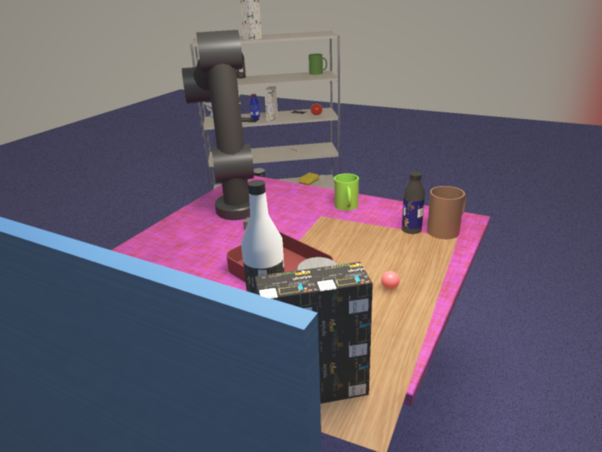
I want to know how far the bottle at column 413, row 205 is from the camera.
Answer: ~123cm.
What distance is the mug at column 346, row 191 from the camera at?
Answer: ~139cm.
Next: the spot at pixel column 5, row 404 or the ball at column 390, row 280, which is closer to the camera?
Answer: The spot at pixel column 5, row 404.
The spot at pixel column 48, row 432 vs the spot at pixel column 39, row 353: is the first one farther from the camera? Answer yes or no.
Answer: Yes.
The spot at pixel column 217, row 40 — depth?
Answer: ~123cm.
